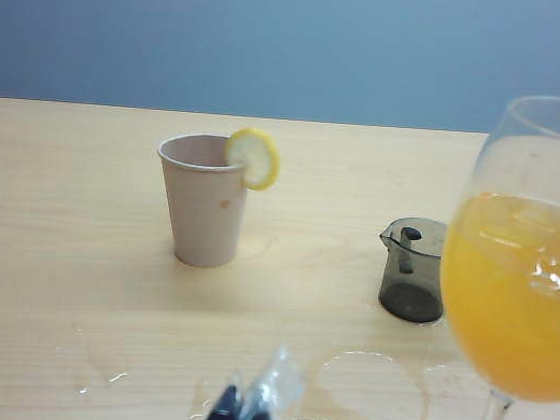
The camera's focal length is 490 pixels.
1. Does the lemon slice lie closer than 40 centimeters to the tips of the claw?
Yes.
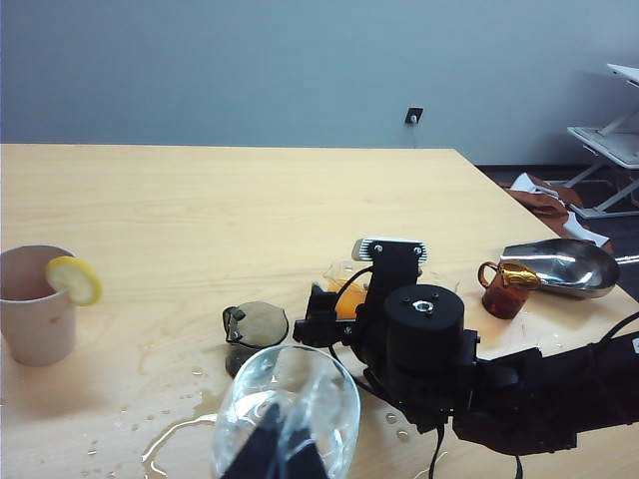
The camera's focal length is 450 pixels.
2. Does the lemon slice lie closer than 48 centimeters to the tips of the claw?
Yes.
